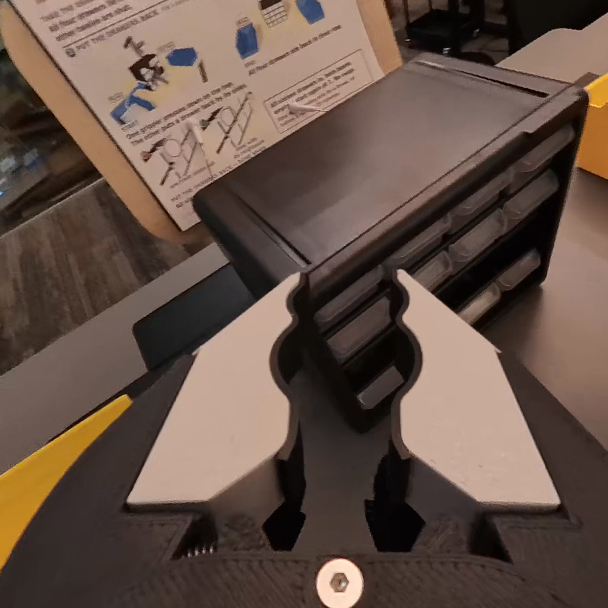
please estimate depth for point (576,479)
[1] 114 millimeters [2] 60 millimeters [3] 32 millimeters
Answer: [2]
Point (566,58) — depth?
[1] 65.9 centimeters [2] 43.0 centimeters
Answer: [1]
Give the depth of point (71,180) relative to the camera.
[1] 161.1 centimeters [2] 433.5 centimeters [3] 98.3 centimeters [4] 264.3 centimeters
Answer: [4]
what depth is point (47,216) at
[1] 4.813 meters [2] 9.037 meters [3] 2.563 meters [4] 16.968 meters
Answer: [3]
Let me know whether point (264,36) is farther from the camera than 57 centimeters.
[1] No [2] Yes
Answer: [1]
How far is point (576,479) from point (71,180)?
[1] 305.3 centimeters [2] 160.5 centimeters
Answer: [1]
